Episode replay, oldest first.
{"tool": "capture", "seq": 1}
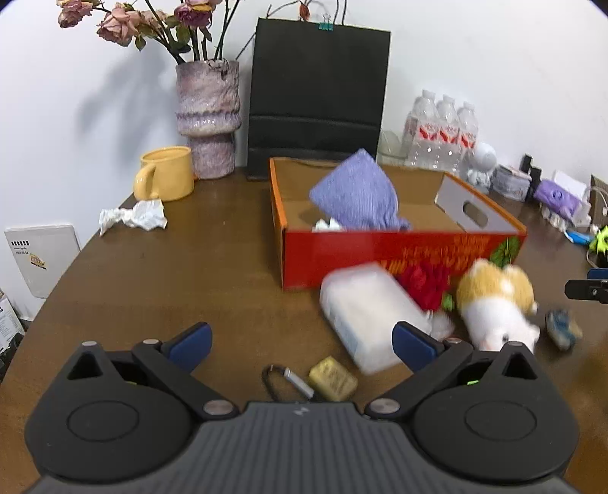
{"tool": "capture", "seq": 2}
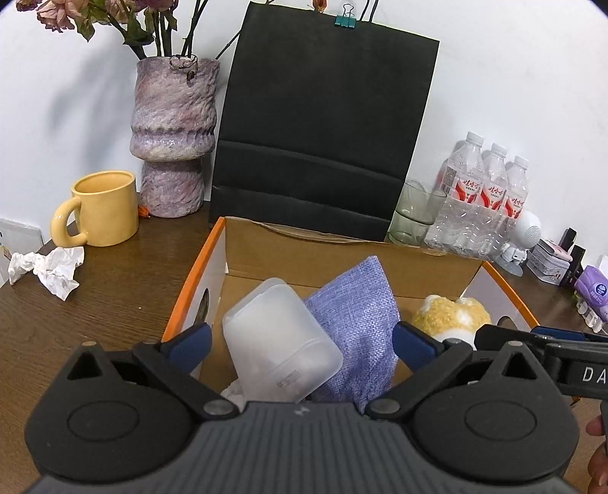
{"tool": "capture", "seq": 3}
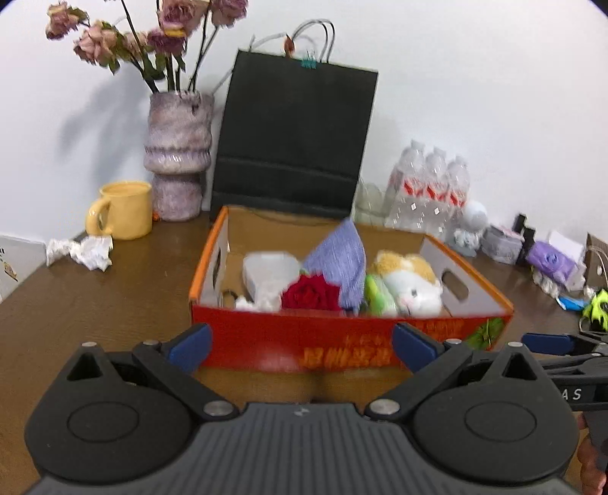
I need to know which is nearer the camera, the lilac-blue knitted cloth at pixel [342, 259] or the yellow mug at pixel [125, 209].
The lilac-blue knitted cloth
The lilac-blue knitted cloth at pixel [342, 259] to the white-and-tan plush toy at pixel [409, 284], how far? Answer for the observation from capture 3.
Around 8.4 cm
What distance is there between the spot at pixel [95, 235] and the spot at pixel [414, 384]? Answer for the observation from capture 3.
Around 44.0 cm
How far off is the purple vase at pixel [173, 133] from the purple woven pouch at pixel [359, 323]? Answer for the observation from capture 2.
Around 32.6 cm
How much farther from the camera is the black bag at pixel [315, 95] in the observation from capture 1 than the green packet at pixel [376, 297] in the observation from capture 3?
18.9 cm
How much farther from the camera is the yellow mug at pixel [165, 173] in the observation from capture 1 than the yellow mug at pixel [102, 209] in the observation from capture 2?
13.5 cm
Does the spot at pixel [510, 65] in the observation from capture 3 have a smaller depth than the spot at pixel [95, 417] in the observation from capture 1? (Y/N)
N
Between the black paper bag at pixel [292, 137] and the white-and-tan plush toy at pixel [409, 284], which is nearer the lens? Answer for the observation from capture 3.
The white-and-tan plush toy
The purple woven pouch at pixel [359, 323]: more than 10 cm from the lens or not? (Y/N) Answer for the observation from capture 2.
Y
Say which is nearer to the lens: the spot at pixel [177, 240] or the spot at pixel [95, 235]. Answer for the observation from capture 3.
The spot at pixel [95, 235]
